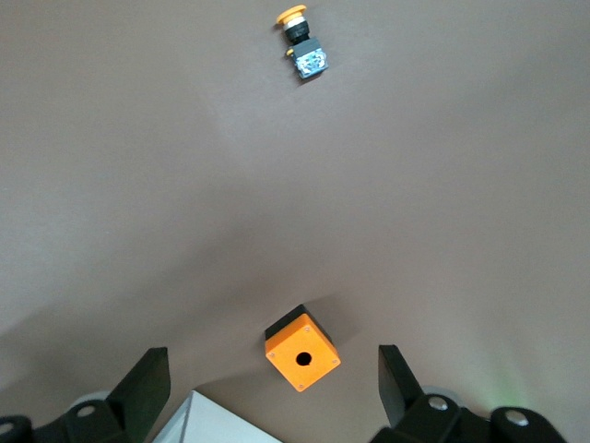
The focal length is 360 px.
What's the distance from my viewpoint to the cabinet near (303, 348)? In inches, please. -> 18.7
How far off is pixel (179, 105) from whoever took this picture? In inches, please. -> 17.6
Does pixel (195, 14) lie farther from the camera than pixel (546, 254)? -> No.
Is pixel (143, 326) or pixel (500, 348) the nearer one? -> pixel (143, 326)
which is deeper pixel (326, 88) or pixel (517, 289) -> pixel (517, 289)
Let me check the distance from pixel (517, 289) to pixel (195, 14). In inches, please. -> 23.9
